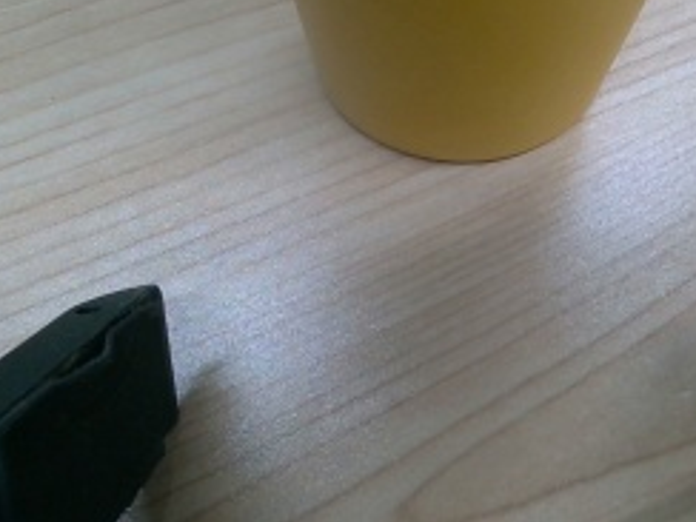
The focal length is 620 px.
distance camera to the yellow cup at (474, 29): 8.5 centimeters
distance camera to pixel (178, 186): 12.0 centimeters
distance camera to pixel (223, 266): 11.2 centimeters
distance camera to pixel (483, 412): 9.6 centimeters
distance camera to pixel (129, 61): 13.6 centimeters
distance camera to pixel (118, 366): 7.5 centimeters
pixel (375, 298) range from camera: 10.6 centimeters
pixel (118, 366) → the yellow cup at (474, 29) length: 6.4 centimeters
